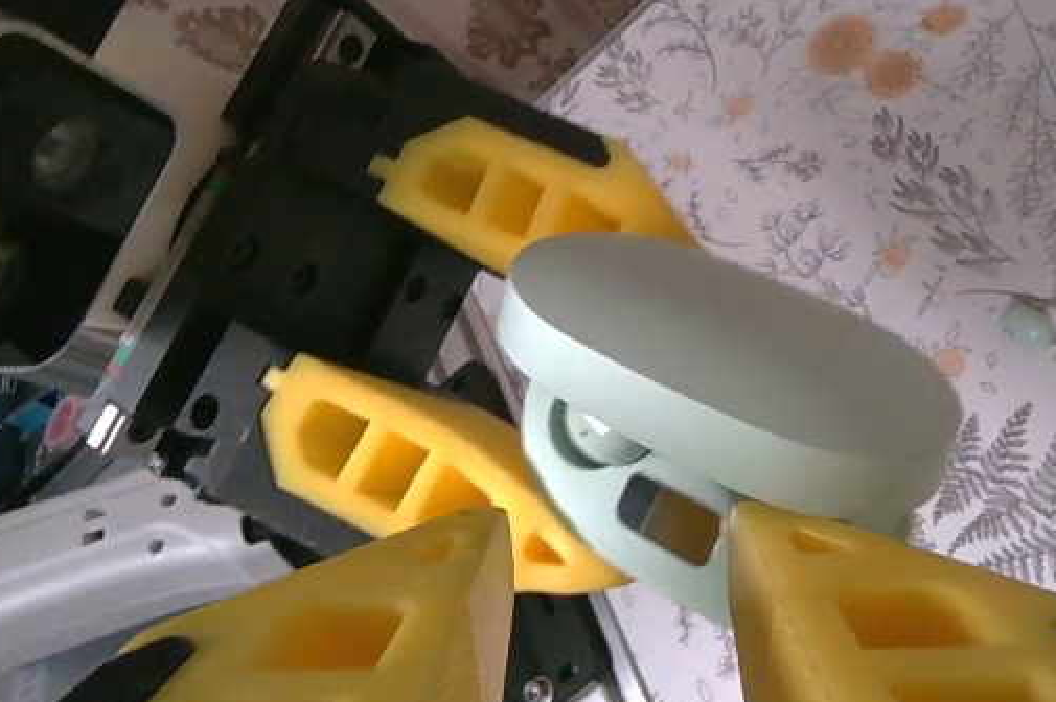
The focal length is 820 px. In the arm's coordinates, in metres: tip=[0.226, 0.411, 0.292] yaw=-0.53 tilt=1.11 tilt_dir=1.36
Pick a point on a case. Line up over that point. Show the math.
Case: at (668, 521)
Going straight down, the gripper lands at: (706, 571)
Gap right in the image ≈ -0.004 m
Gap up in the image ≈ 0.007 m
Image right, in the arm's axes = (cos(yaw), sin(yaw)) = (cos(-0.53), sin(-0.53)) = (0.863, -0.506)
Image up, in the arm's axes = (-sin(yaw), cos(yaw)) = (0.506, 0.863)
Move = gap right × image right + gap up × image up = -0.004 × (0.863, -0.506) + 0.007 × (0.506, 0.863) = (0.000, 0.008) m
Target = tip + move = (0.226, 0.411) + (0.000, 0.008) = (0.226, 0.419) m
Length of the move = √(0.000² + 0.008²) = 0.008 m
Lined up already (within 0.02 m)? 0.008 < 0.02, so yes
